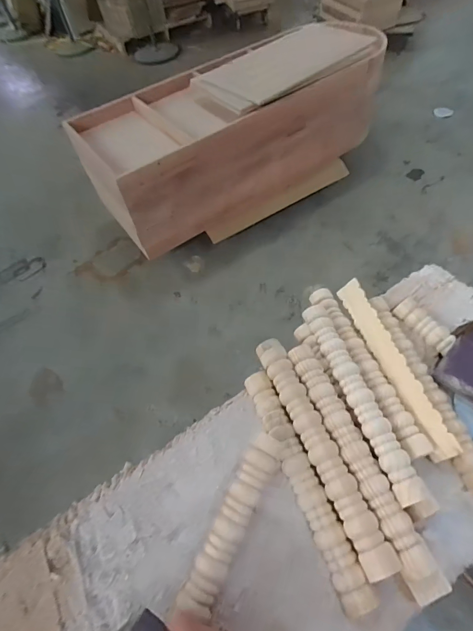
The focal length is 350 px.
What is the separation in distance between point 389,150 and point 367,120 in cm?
18.7

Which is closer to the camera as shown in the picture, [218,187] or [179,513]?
[179,513]

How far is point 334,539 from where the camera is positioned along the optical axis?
39.0cm

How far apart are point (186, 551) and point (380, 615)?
21.8 centimetres

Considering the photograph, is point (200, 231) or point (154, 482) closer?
point (154, 482)

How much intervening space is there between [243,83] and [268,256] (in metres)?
0.688

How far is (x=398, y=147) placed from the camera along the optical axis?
176.1cm

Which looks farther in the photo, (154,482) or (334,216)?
(334,216)

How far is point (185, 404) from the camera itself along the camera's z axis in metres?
1.183

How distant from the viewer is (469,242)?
1453 mm

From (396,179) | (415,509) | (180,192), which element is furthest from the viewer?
(396,179)

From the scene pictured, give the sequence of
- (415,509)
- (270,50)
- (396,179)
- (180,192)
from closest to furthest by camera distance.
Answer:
(415,509) → (180,192) → (270,50) → (396,179)

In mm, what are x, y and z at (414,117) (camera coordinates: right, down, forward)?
(950, -1055, 1866)

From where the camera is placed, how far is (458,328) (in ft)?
1.799

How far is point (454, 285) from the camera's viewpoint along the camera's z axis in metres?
0.585

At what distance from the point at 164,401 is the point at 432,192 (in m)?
1.537

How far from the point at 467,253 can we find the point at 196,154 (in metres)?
1.159

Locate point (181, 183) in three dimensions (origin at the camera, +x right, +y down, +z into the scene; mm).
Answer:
(-200, -476, 1262)

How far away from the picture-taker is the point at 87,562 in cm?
40.8

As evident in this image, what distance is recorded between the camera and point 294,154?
1526mm

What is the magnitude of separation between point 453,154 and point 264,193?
3.565 ft

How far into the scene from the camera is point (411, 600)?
1.204 feet

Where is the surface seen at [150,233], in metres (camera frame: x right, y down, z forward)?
(-0.295, -0.283, 1.202)
